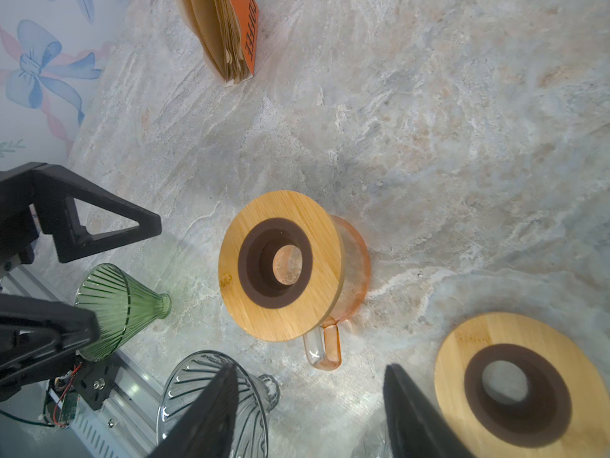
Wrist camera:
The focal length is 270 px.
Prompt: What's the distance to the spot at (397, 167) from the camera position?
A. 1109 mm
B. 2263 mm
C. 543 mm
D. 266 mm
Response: D

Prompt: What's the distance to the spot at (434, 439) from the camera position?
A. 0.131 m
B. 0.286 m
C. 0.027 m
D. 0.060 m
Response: D

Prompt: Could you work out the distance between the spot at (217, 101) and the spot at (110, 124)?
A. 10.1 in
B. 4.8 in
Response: A

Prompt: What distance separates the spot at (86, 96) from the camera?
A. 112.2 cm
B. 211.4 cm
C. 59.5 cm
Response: C

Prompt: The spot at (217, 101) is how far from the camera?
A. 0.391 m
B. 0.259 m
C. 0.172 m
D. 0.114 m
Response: A

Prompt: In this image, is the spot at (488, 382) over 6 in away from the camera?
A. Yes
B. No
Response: A

